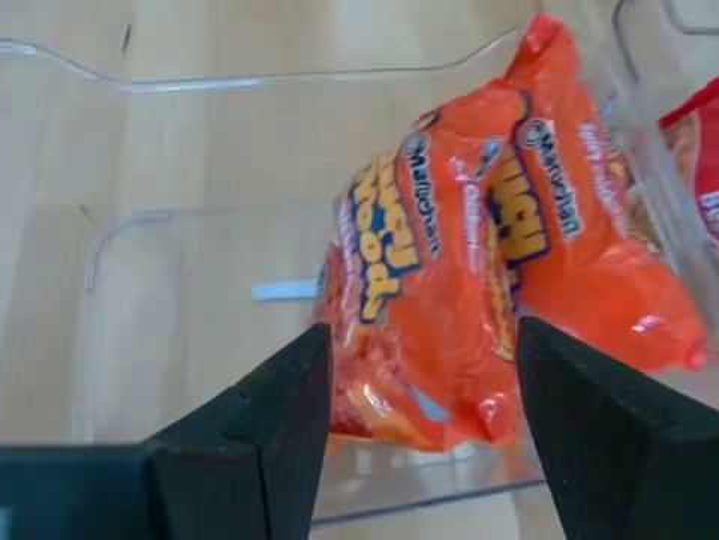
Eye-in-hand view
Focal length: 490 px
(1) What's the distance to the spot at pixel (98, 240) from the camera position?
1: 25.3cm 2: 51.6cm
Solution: 1
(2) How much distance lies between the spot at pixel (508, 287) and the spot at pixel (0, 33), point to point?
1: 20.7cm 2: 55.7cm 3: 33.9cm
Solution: 3
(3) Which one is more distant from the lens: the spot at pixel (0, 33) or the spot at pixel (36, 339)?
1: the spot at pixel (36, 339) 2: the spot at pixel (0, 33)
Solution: 2
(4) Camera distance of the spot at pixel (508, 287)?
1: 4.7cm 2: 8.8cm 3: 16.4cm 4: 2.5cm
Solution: 3
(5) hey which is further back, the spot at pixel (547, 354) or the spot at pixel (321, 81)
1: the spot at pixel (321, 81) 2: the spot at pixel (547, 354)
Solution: 1
